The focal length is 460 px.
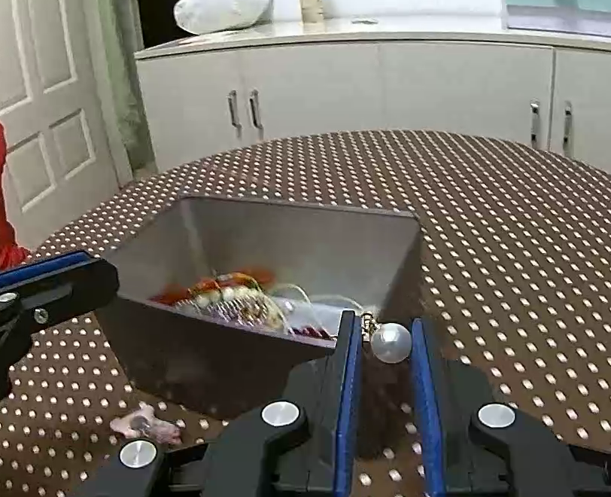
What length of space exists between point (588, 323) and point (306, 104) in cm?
95.9

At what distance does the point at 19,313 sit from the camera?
0.402ft

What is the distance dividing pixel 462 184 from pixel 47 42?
204.0 cm

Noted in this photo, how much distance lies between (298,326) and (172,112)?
117.5 centimetres

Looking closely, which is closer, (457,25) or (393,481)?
(393,481)

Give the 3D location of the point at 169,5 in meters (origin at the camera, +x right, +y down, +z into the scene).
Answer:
(-0.735, -1.197, 2.070)

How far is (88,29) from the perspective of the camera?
1945 mm

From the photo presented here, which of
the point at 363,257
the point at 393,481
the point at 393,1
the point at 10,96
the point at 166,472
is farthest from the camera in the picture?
the point at 10,96

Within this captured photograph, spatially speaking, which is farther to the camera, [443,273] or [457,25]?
[457,25]

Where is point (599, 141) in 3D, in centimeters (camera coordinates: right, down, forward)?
(60.5, -21.7, 81.0)

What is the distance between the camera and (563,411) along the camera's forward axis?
17.5 cm

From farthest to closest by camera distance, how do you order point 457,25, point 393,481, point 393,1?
point 393,1
point 457,25
point 393,481

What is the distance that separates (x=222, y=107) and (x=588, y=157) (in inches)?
35.96

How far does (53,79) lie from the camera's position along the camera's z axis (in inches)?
70.23

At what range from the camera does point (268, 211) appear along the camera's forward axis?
0.802 ft

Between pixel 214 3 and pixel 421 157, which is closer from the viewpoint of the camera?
pixel 421 157

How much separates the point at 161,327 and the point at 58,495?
0.334ft

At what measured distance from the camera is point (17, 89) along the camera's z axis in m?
1.593

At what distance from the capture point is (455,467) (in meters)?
0.065

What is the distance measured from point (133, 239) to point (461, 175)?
0.286 metres

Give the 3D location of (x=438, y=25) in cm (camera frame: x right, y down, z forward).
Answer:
(29.5, -51.5, 95.9)

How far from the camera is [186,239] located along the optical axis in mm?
270

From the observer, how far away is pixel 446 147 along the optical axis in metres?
0.452
